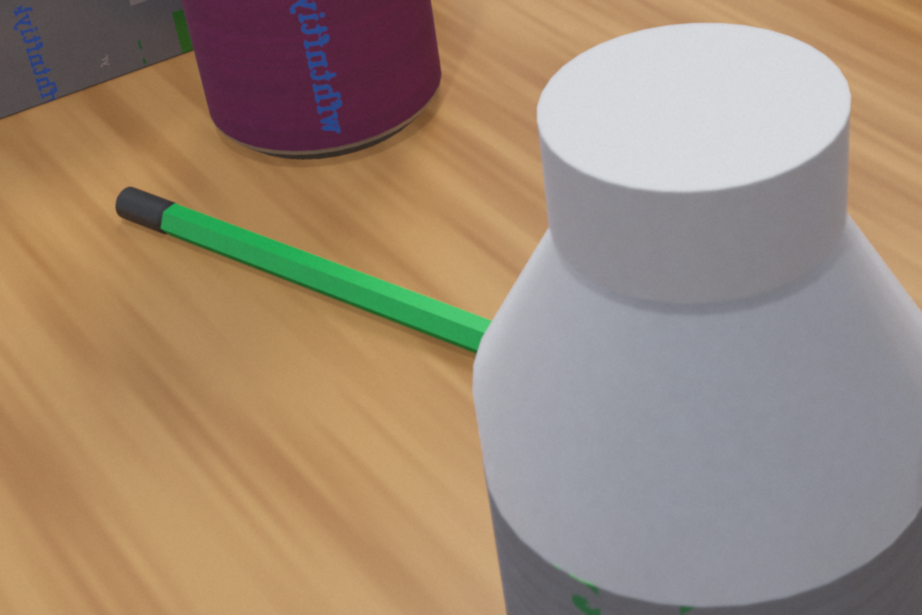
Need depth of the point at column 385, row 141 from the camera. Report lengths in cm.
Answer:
36.6 centimetres
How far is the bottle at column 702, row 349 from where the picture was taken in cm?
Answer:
16.1 centimetres
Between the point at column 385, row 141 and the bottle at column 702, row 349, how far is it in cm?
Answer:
21.3 centimetres
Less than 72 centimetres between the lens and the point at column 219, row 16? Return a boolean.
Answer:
True
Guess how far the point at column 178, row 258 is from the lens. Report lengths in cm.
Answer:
34.1 centimetres
